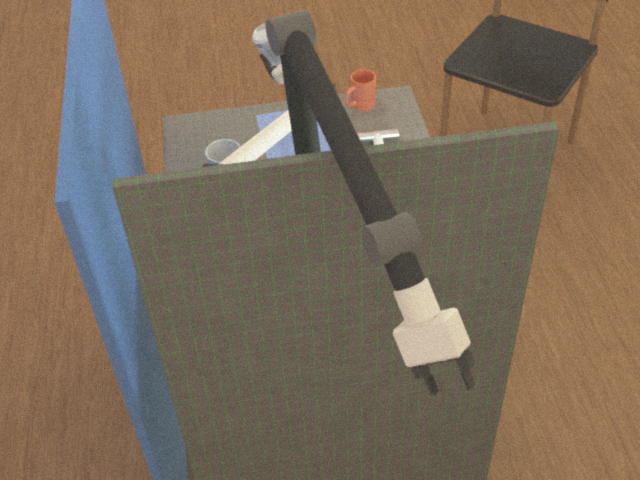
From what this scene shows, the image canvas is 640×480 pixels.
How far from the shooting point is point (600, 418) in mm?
2564

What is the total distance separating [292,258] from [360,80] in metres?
0.966

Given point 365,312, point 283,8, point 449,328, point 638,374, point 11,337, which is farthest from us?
point 283,8

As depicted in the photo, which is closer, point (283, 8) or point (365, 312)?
point (365, 312)

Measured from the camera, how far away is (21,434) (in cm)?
259.8

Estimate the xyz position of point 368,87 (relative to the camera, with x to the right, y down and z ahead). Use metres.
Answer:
(0.127, -0.401, 2.267)

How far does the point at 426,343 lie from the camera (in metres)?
1.224

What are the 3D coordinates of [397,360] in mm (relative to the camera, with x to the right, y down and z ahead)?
(157, 245, 1753)

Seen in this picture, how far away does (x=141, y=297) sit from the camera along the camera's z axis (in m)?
2.017

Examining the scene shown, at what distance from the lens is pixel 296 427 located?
1.871 metres

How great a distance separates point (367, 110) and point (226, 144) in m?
0.421

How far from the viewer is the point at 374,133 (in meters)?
2.211

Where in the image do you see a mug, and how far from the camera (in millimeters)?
(362, 90), 2271 millimeters

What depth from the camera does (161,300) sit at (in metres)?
1.514

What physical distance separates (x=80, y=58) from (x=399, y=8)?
2.814 m

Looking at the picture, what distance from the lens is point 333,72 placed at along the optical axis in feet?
12.597

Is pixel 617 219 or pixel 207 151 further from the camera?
pixel 617 219

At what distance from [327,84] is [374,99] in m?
0.989
